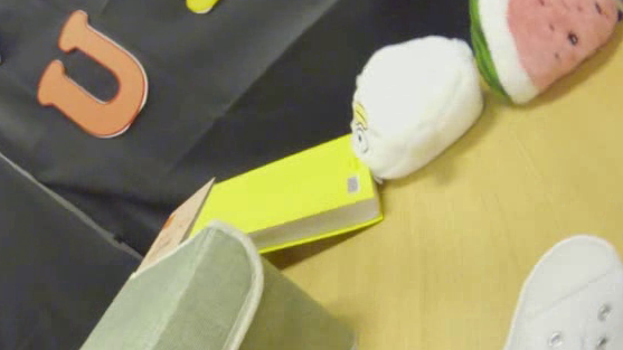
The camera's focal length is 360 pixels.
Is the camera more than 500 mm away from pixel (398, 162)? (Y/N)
N.

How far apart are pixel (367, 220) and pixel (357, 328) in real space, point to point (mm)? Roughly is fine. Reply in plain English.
The distance is about 144 mm.

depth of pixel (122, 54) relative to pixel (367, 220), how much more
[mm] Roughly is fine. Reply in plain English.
Something like 253 mm.

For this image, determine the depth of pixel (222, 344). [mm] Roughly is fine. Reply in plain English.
It's 173 mm away.

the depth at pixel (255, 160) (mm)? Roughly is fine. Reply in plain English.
It's about 762 mm away.

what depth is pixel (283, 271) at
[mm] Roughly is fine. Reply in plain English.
That's 440 mm.

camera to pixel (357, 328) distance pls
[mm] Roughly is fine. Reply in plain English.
276 mm or so.

